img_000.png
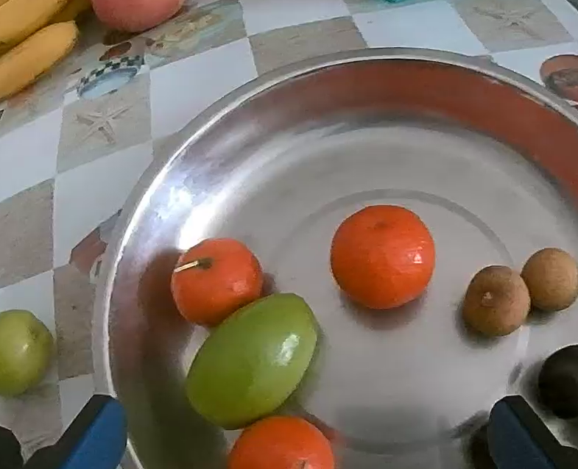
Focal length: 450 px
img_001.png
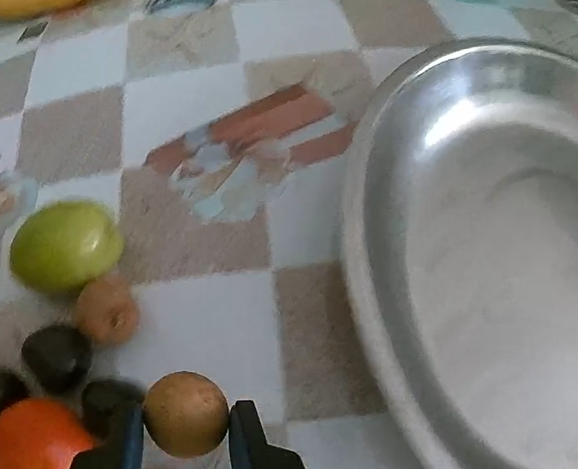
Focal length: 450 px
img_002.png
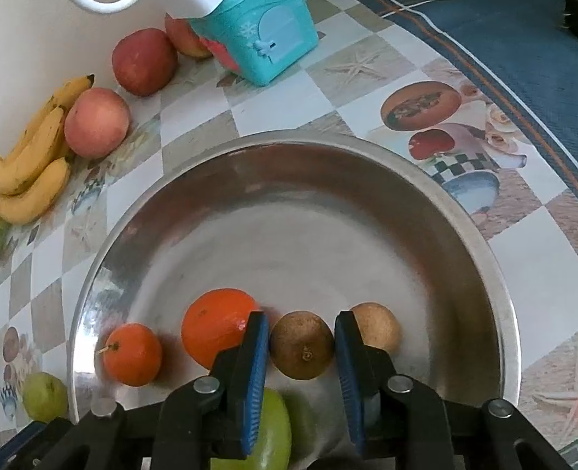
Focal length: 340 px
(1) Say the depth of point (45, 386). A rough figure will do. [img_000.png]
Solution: 190 millimeters
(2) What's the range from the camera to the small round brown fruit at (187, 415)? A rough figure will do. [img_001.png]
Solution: 108 millimeters
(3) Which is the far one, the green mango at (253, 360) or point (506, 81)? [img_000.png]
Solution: Point (506, 81)
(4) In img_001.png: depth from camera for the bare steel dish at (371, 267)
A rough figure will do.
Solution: 146 millimeters
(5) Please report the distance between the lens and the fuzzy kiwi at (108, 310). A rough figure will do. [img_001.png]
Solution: 148 millimeters
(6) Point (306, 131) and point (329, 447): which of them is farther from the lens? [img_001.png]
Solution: Point (306, 131)
